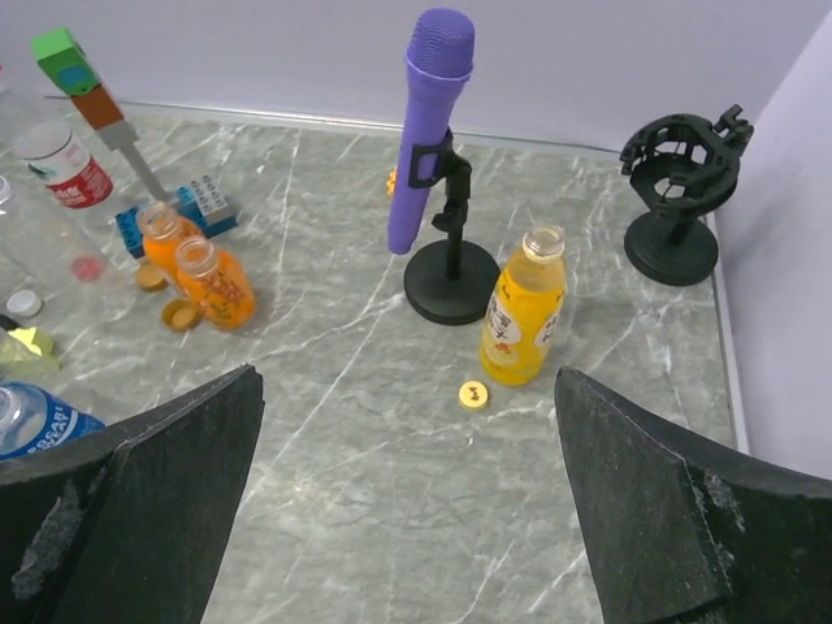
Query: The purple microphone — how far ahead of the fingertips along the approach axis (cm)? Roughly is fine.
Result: About 26 cm.
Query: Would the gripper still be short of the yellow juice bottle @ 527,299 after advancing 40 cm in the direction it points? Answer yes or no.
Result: No.
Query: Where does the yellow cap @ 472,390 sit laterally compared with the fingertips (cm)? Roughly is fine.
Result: 5 cm to the right.
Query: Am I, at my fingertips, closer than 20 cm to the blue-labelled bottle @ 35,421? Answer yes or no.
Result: No.
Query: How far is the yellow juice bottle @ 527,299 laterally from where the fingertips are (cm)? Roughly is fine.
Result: 9 cm to the right.
